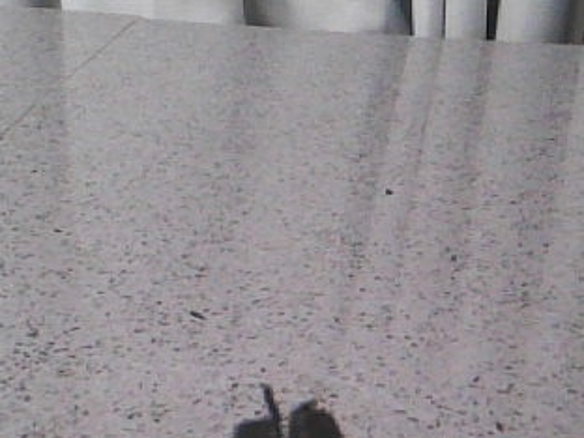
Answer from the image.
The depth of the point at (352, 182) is 15 inches.
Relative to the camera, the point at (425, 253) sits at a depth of 13 inches.
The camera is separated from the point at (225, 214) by 14 inches.
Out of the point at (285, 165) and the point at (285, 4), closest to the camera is the point at (285, 165).
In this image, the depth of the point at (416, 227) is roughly 14 inches.
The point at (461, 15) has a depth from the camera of 24 inches.
